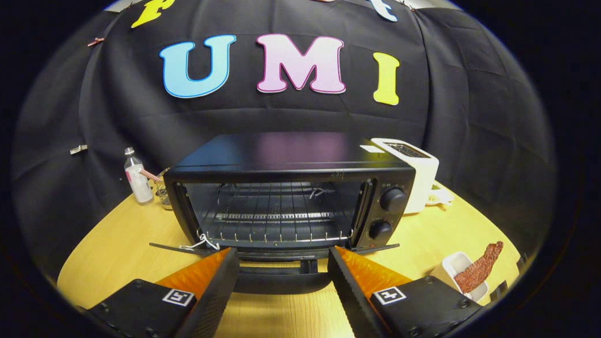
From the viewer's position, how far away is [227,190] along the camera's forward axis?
1.283 ft

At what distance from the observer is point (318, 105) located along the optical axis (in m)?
0.723

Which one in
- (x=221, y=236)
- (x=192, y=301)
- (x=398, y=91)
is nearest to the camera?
(x=192, y=301)

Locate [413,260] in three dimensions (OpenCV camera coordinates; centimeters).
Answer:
(21.6, 19.0, 26.1)

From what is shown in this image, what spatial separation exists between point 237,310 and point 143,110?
0.837 m

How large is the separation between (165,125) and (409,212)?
0.895 m

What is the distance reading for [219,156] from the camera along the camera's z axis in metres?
0.244

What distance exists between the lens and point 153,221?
33.8cm

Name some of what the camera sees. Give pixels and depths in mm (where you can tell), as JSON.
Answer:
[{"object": "wire rack", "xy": [270, 217]}, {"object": "white pop-up toaster", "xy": [425, 176], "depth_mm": 361}, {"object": "black toaster oven", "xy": [288, 191]}, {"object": "wooden table", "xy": [116, 254]}, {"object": "small white dish", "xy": [457, 274]}, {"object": "small clear bottle", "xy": [138, 177]}]

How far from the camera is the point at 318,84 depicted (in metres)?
0.688

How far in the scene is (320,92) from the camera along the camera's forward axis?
70.3cm

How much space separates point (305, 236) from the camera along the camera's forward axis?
0.300 metres

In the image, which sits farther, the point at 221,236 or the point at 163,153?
the point at 163,153

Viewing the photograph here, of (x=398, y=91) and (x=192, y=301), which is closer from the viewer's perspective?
(x=192, y=301)

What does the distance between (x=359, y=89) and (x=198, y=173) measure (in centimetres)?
77.5

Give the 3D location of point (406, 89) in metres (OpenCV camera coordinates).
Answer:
(0.559, -0.476, 0.776)

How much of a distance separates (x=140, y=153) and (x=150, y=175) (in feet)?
1.337

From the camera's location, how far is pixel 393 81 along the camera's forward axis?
0.745 m
